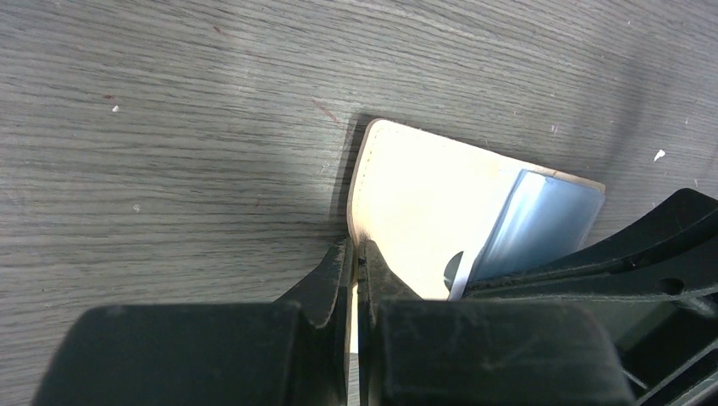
What is the true 3D distance from the surface at x=331, y=293 to the surface at x=551, y=25? Use centimetres. No need to be exact. Leave out the unit.
15
How much is the distance from the surface at x=506, y=59 to the surface at x=120, y=285? Use centimetres. No need to be exact. Leave out the unit.
17
depth of the surface at x=506, y=59
Use centimetres. No need to be exact. Leave out the unit.
15
Which is nearer to us in this shot, the surface at x=168, y=178 or the surface at x=527, y=23?
surface at x=168, y=178
How far away does the surface at x=331, y=293 sit from the point where this was shot? Use centimetres. No need to be exact. Leave out the unit.
9
I need the actual distance from the surface at x=527, y=23 to the surface at x=168, y=178, not the on-screen one. Use centimetres. No need to be exact. Leave out the unit.
15
